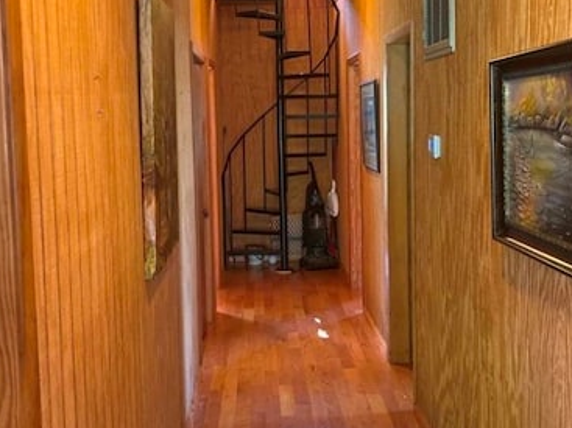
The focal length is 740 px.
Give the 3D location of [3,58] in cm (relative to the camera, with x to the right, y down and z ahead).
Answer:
(-44, -24, 114)

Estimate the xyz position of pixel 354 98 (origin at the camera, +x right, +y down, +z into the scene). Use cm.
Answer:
(57, -97, 613)

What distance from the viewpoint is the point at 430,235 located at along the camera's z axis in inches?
133

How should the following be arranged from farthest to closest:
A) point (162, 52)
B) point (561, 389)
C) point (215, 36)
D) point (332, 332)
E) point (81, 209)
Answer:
point (215, 36), point (332, 332), point (162, 52), point (561, 389), point (81, 209)

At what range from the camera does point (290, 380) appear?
4341 millimetres

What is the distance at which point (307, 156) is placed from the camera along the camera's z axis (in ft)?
24.6

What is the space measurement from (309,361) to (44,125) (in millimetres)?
3493

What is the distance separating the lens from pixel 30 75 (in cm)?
128

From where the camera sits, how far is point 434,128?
3.24 m

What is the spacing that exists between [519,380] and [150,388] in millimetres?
1213

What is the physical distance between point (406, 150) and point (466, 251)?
5.61 feet

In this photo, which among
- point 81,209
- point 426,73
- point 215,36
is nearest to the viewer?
point 81,209

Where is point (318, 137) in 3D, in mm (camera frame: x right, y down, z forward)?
(333, -779, 7470)

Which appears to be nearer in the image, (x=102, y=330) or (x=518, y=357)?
(x=102, y=330)

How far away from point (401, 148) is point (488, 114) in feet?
6.50

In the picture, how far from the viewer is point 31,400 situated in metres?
1.25

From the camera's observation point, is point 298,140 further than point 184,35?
Yes

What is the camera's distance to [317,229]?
7.34m

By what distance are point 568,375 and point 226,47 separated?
6.02 metres

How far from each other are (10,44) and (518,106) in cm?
147

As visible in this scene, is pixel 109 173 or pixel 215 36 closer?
pixel 109 173

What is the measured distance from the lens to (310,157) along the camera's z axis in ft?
24.8

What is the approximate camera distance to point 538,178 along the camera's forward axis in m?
2.01
